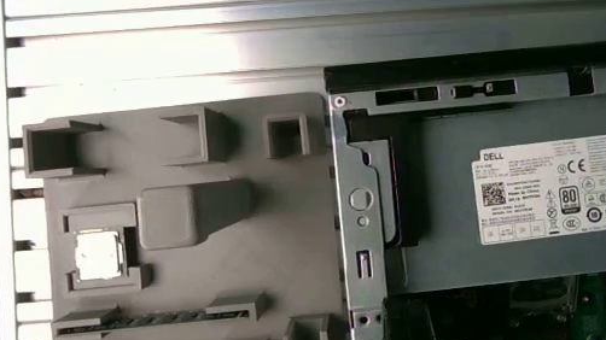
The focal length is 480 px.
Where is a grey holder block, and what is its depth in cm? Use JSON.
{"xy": [52, 153], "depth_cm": 34.4}
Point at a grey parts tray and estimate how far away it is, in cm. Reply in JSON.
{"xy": [194, 236], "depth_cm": 22.5}
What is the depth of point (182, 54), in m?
0.375
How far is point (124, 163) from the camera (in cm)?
36.4
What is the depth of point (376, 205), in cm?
19.9
